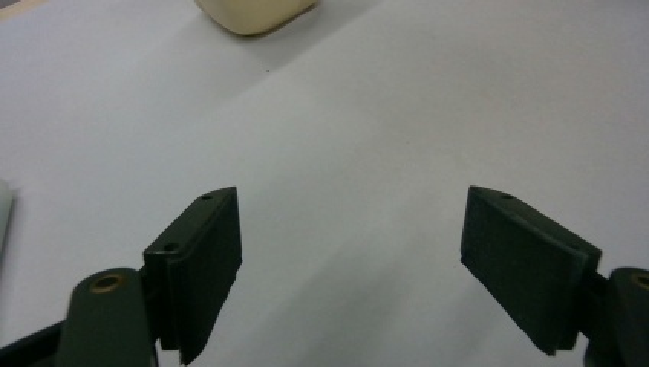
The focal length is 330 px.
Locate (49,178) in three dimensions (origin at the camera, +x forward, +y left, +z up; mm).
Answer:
(188, 157, 3)

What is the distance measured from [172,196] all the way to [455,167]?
14.6 centimetres

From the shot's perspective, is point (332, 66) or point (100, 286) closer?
point (100, 286)

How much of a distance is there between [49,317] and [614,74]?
1.039 ft

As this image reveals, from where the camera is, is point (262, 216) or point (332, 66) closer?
point (262, 216)

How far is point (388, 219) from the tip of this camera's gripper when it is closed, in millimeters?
46

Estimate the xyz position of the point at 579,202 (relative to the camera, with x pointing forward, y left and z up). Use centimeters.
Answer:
(14.9, -11.5, -0.9)

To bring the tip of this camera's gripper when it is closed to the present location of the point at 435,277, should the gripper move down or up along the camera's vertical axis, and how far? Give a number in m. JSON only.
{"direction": "down", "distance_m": 0.031}

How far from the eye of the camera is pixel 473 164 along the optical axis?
0.166 meters

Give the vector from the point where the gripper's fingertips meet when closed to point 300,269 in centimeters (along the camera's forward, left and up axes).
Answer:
(3.1, 2.0, -3.0)

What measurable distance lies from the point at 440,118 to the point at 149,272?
0.540 ft

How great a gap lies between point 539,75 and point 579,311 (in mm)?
177

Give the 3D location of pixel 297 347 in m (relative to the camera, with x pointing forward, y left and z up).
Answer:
(0.127, 0.010, -0.063)

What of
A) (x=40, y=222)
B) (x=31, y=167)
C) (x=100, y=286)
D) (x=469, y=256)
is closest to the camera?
(x=100, y=286)

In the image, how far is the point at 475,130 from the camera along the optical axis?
17.8cm

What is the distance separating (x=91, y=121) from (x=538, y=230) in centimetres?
24.7

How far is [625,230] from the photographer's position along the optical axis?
0.140m

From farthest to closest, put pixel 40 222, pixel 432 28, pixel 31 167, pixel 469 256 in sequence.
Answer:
pixel 432 28 > pixel 31 167 > pixel 40 222 > pixel 469 256

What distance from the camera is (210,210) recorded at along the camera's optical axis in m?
0.084

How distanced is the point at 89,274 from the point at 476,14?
28.6 centimetres

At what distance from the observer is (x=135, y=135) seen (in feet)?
0.660

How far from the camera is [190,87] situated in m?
0.222

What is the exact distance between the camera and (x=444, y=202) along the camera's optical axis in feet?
0.511

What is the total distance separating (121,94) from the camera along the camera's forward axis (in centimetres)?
22.5

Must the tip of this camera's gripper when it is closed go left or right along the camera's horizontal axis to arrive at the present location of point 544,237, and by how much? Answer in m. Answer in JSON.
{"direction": "right", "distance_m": 0.036}

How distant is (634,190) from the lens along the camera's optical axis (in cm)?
15.0

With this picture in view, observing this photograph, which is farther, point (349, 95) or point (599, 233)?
point (349, 95)
